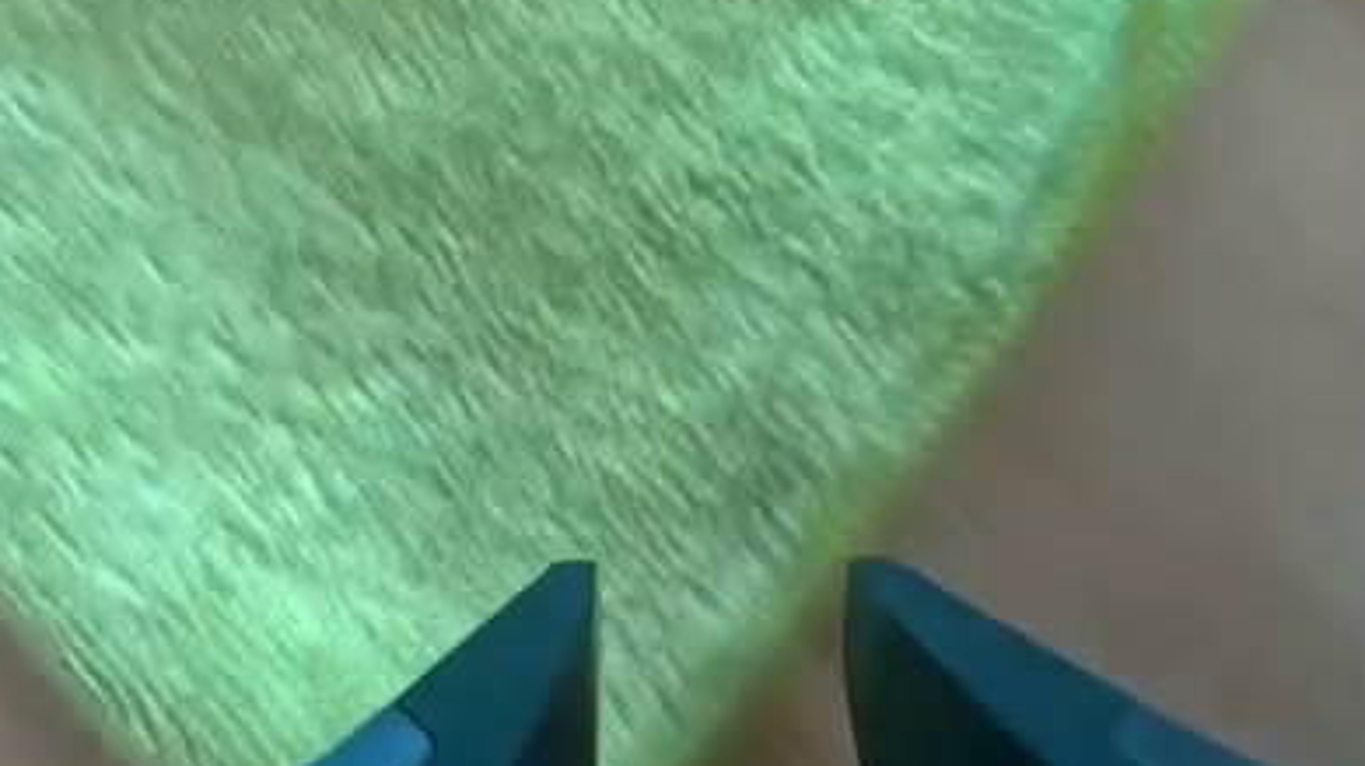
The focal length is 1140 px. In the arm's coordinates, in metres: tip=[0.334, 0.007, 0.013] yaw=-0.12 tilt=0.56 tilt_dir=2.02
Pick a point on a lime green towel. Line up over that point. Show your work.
Lime green towel: at (376, 187)
Where the gripper would land: (773, 596)
Offset right in the image ≈ -0.051 m
Offset up in the image ≈ 0.051 m
Image right, in the arm's axes = (cos(yaw), sin(yaw)) = (cos(-0.12), sin(-0.12)) = (0.993, -0.120)
Image up, in the arm's axes = (-sin(yaw), cos(yaw)) = (0.120, 0.993)
Move = offset right × image right + offset up × image up = -0.051 × (0.993, -0.120) + 0.051 × (0.120, 0.993) = (-0.045, 0.057) m
New position = tip + move = (0.334, 0.007) + (-0.045, 0.057) = (0.289, 0.064) m
Distance to move = √((-0.045)² + 0.057²) = 0.073 m
Lined up before moving (within 0.02 m)? 0.073 ≥ 0.02, so no
